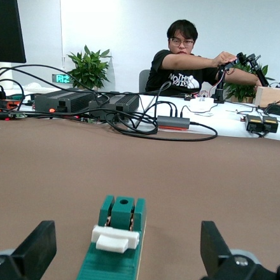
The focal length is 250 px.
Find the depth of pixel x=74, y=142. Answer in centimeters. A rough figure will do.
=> About 55 cm.
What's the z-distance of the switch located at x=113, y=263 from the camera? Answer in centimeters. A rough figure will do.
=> It's 19 cm away.
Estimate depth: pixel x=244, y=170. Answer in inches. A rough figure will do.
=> 18 in.
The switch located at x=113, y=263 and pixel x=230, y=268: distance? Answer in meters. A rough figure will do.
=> Somewhere around 0.12 m.
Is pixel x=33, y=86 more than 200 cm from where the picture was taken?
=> no
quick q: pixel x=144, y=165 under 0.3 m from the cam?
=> no
